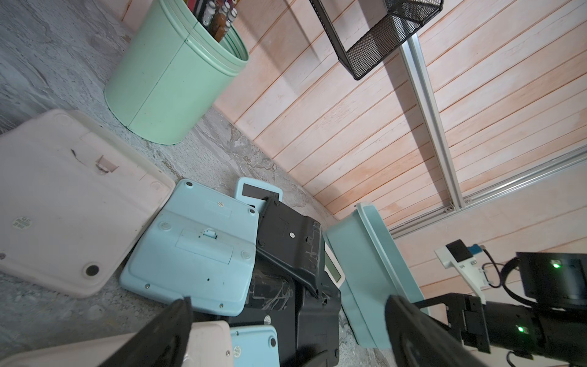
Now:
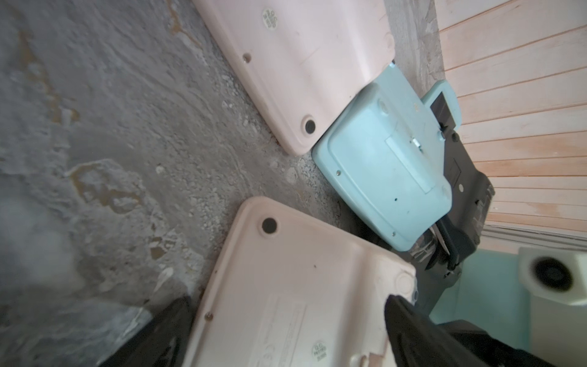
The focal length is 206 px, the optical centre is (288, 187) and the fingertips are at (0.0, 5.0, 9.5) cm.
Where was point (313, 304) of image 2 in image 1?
out of view
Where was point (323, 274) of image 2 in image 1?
out of view
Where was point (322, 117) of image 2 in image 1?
[107, 257]
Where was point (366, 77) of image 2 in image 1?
[150, 210]
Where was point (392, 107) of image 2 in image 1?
[182, 218]
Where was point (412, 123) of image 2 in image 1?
[213, 218]
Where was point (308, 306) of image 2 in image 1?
out of view
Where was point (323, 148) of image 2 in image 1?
[124, 275]
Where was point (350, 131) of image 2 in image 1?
[143, 252]
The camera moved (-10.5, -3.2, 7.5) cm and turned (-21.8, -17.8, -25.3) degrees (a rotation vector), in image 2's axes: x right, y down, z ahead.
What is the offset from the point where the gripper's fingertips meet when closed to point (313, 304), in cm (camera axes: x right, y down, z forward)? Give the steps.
Same point in image 1: out of view, so can't triangulate
Estimated depth ~ 11.0 cm
Right of the camera ~ 1.3 cm
Down from the camera ~ 5.9 cm
From the fingertips = (right, down, depth) - fingertips = (1.3, 5.9, 11.0) - (0.0, 5.0, 9.5) = (1.3, 0.9, 1.5) cm
Would the fingertips close on that exact spot? maybe
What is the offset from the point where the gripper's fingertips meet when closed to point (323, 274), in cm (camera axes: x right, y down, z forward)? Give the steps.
Same point in image 1: out of view, so can't triangulate
Estimated depth ~ 11.4 cm
Right of the camera ~ 2.0 cm
Down from the camera ~ 4.5 cm
From the fingertips = (right, down, depth) - fingertips = (2.0, 4.5, 11.4) - (0.0, 5.0, 9.5) = (2.0, -0.5, 1.9) cm
Would the fingertips close on that exact spot? no
